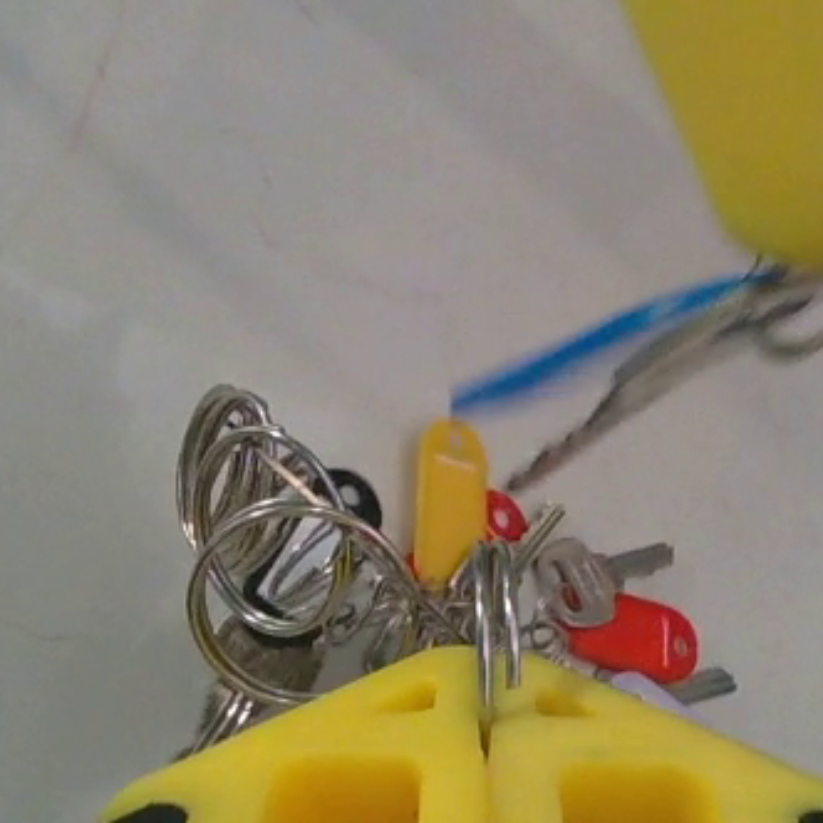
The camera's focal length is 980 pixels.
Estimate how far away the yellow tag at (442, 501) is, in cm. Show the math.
True size: about 1.9 cm
Endpoints: (415, 500), (487, 503)
Size in the image = sqrt((487 - 415)^2 + (503 - 500)^2) = 72 px
Depth = focal length * true size / size in the image = 980 * 1.9 / 72 = 25.9 cm
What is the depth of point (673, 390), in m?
0.33
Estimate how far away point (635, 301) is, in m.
0.34
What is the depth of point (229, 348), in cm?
24.2
